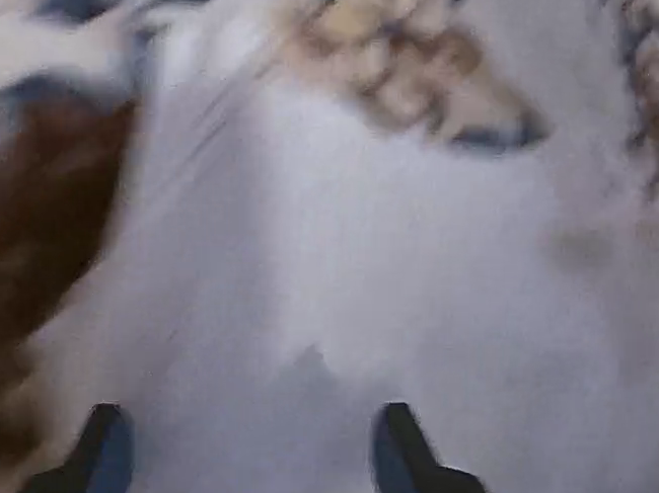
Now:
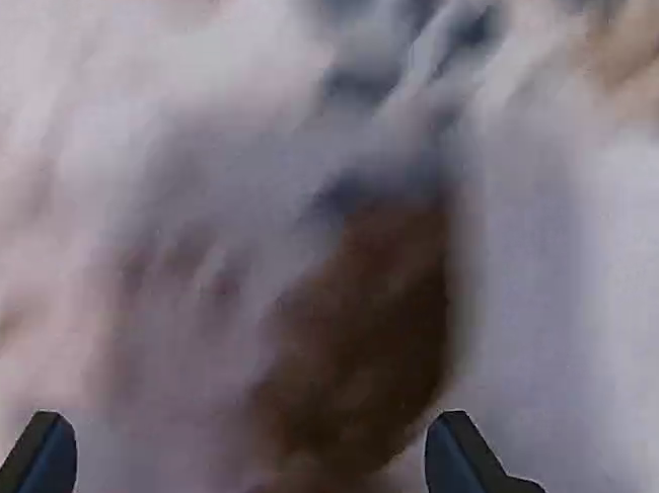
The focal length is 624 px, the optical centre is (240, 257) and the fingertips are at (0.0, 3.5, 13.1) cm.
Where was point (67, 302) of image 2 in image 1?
out of view
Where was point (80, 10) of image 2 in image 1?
out of view
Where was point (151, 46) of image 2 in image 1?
out of view
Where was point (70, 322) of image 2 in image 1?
out of view
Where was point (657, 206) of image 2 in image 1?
[330, 164]
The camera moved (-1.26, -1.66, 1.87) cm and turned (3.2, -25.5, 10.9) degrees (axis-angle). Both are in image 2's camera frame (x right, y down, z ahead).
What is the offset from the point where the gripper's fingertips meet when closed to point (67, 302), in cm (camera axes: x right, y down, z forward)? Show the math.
Match in image 1: out of view, so can't triangulate
Depth by eye ~ 14.1 cm
Right of the camera = (x - centre x) * depth / focal length = (67 - 240) * 14.1 / 624 = -3.9 cm
Down from the camera = (y - centre y) * depth / focal length = (302 - 257) * 14.1 / 624 = 1.0 cm
Offset = (right, down, depth) - fingertips = (-3.9, 1.0, 14.1) - (0.0, 3.5, 13.1) = (-3.9, -2.5, 1.0) cm
Between the fingers? no
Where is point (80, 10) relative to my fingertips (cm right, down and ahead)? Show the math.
Match in image 1: out of view, so can't triangulate
Depth by eye ~ 15.3 cm
Right of the camera ~ -4.3 cm
Down from the camera ~ -6.6 cm
Offset = (right, down, depth) - fingertips = (-4.3, -6.6, 15.3) - (0.0, 3.5, 13.1) = (-4.3, -10.1, 2.2) cm
Between the fingers? no
